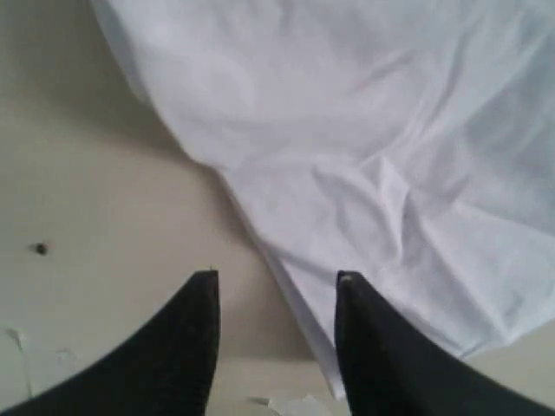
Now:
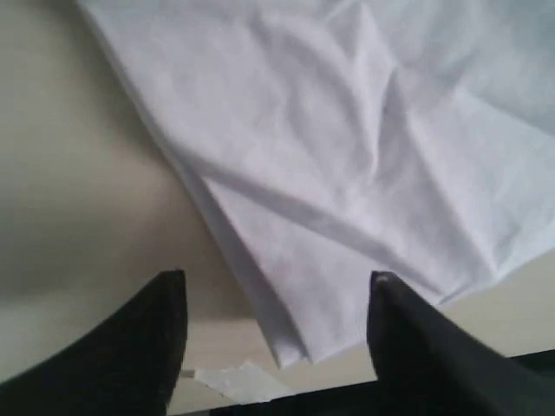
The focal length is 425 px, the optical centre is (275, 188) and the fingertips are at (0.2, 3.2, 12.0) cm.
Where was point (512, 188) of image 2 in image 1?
[514, 270]
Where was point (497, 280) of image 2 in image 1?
[510, 341]
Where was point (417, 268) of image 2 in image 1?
[439, 328]
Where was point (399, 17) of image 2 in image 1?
[409, 161]
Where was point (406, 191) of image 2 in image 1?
[425, 271]
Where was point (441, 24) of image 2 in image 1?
[440, 162]
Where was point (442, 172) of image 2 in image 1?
[452, 257]
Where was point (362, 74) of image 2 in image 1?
[385, 196]
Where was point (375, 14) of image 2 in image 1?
[393, 161]
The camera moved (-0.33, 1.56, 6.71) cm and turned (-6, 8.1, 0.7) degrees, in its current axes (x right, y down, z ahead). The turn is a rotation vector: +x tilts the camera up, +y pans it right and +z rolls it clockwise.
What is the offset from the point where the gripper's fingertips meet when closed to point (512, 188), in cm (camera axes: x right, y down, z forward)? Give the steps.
In image 1: (514, 270)
Lens distortion: small
Without the rotation = (514, 270) rotated by (6, -8.1, -0.7) degrees = (438, 218)
Shift in x = 438 − 512 = -74 px
Pixels from centre = 438 − 275 = 163 px
Depth = (focal length × move right − pixels from centre × move ahead) / shift = (425 × (-0.33) − 163 × 6.71) / (-74) = (-140.25 − 1093.73) / (-74) = -1233.98 / (-74) = 16.7 cm
Right of the camera ≈ 9.2 cm
Down from the camera ≈ 0.0 cm
From the fingertips = (right, down, depth) − fingertips = (9.2, 0.0, 16.7) − (0.2, 3.2, 12.0) = (9.0, -3.2, 4.7) cm
Would closing now pinch that exact spot? no
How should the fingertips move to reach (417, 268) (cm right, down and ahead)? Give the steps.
In image 1: (439, 328)
Lens distortion: small
Without the rotation = (439, 328) rotated by (6, -8.1, -0.7) degrees = (371, 274)
Shift in x = 371 − 417 = -46 px
Pixels from centre = 371 − 275 = 96 px
Depth = (focal length × move right − pixels from centre × move ahead) / shift = (425 × (-0.33) − 96 × 6.71) / (-46) = (-140.25 − 644.16) / (-46) = -784.41 / (-46) = 17.1 cm
Right of the camera = (x − centre x) × depth / focal length = (417 − 275) × 17.1 / 425 = 5.7 cm
Down from the camera = (y − centre y) × depth / focal length = (268 − 188) × 17.1 / 425 = 3.2 cm
From the fingertips = (right, down, depth) − fingertips = (5.7, 3.2, 17.1) − (0.2, 3.2, 12.0) = (5.5, 0.0, 5.1) cm
Would closing now pinch that exact spot? no
